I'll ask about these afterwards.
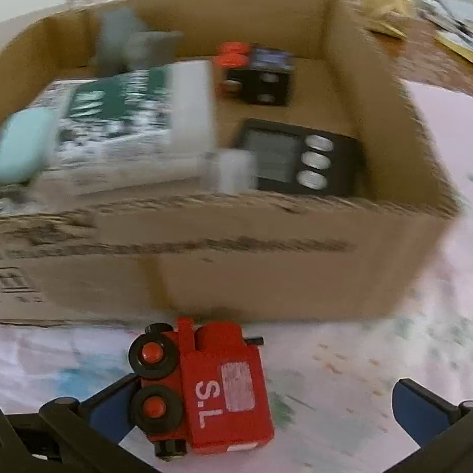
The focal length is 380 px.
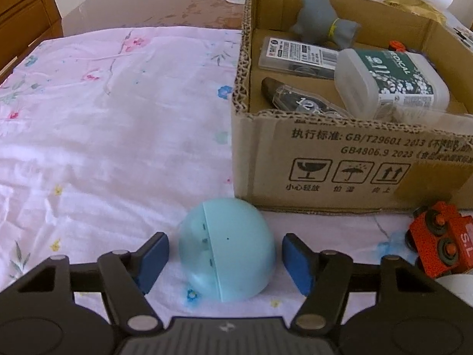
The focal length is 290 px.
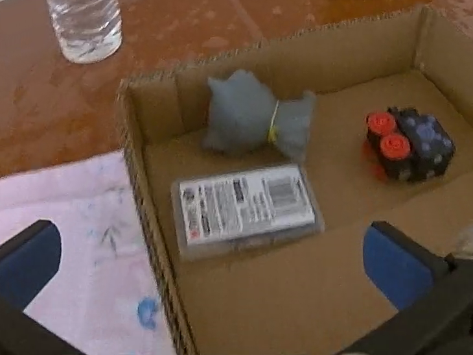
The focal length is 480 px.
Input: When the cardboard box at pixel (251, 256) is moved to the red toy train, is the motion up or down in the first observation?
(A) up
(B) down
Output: B
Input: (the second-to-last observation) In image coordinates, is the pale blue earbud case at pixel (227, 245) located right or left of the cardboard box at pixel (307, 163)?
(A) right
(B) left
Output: B
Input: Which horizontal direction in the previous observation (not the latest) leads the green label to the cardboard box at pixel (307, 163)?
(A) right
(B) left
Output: B
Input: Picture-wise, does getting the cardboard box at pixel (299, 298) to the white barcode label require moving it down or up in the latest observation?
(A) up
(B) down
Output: A
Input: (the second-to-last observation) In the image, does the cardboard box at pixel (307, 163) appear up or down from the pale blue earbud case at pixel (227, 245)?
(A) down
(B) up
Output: B
